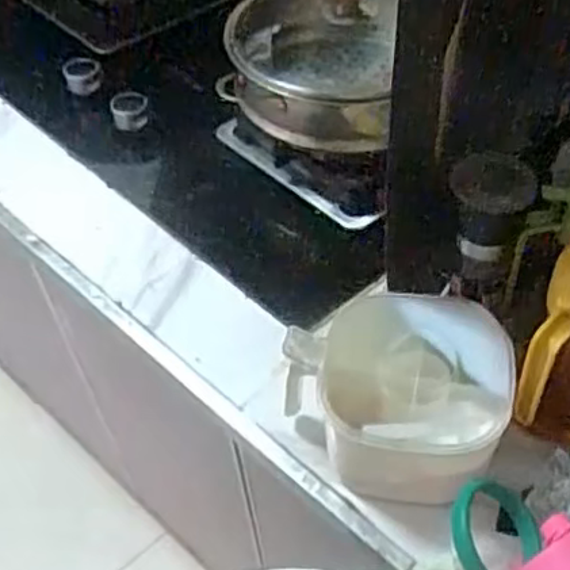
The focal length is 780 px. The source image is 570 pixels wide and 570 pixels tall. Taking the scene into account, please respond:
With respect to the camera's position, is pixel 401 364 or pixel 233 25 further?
pixel 233 25

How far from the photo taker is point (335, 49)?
903mm

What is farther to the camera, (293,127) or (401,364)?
(293,127)

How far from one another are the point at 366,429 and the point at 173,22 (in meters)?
0.662

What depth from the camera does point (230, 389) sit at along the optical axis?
659mm

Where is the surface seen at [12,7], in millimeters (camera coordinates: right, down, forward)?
(-311, -319, 1029)

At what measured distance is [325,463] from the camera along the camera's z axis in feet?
1.980

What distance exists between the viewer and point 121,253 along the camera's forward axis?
2.571 feet

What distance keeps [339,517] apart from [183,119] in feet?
1.670

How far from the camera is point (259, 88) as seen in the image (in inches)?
29.81

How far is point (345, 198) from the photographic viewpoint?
0.827 m

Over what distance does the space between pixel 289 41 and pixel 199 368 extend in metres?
0.417

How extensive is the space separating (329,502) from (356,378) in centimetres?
10.4

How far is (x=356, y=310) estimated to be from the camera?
59.2cm

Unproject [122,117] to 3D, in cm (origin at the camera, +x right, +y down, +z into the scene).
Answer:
(-16.3, -16.9, 87.3)

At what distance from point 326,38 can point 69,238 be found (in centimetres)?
35.2

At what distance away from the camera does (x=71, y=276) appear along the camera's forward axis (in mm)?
773

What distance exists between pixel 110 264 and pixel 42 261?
0.069m

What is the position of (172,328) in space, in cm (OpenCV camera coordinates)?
(-9.7, 4.0, 71.5)

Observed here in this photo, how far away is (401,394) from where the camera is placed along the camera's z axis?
55.1 centimetres
